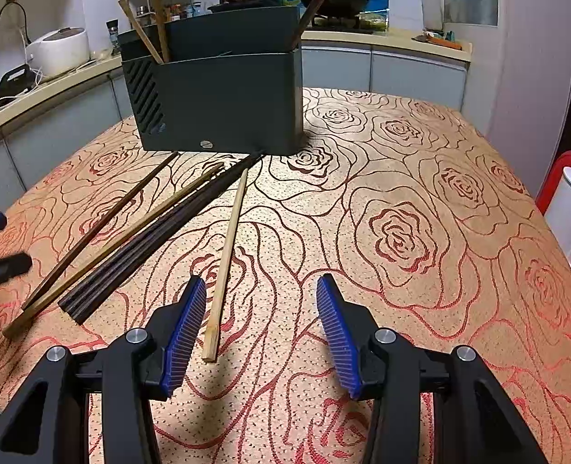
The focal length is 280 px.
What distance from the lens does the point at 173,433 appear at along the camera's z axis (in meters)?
0.106

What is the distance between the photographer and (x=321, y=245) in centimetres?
20.3

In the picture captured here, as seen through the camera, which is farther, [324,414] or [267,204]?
[267,204]

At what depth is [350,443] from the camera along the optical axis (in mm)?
105

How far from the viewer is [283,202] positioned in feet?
0.797

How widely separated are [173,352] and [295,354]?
8.5cm

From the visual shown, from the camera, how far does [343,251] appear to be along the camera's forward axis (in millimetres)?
199

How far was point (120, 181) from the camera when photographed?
279 mm

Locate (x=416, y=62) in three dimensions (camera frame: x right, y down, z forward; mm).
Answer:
(494, -603, 822)

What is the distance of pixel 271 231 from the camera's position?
8.47 inches

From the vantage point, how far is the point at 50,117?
53.3cm

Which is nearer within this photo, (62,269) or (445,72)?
(62,269)

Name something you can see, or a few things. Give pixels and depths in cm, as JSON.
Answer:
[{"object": "rose-patterned counter", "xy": [424, 279], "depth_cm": 17.6}, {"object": "black utensil holder", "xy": [222, 104], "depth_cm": 27.6}, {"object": "pale chopstick", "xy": [227, 251], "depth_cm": 19.4}]

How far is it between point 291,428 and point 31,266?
25.1cm

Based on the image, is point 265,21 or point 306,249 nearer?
point 306,249

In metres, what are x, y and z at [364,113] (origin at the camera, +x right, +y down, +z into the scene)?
(0.128, -0.186, 0.413)

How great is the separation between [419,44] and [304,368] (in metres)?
1.086

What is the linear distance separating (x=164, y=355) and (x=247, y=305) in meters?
0.097
